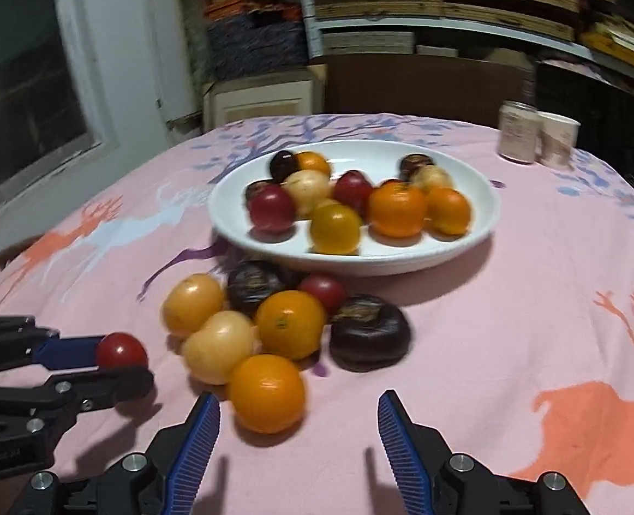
Has the surface at <388, 364> got more than 0.07 m of space between it and the camera?

Yes.

What is the distance between the camera and the surface at <178, 489>?

0.063 m.

I'd like to know how much farther the surface at <371, 84> is than the surface at <197, 486> from where the camera is.

1.202 m.

The surface at <162, 480> from the surface at <400, 94>, distance?

1.452 m.

